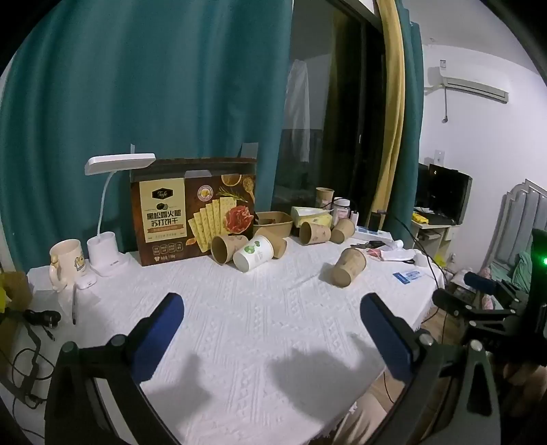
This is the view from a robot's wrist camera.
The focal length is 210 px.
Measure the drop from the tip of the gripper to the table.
The drop is 0.205 m.
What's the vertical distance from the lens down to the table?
It's 0.288 m up.
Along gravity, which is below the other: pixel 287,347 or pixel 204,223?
Pixel 287,347 is lower.
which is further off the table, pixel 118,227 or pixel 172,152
It's pixel 172,152.
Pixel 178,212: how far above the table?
Its height is 0.129 m.
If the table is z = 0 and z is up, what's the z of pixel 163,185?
It's 0.201 m up.
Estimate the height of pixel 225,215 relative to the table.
It's 0.107 m up.
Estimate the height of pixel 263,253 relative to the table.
It's 0.039 m up.
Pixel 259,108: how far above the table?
Its height is 0.416 m.
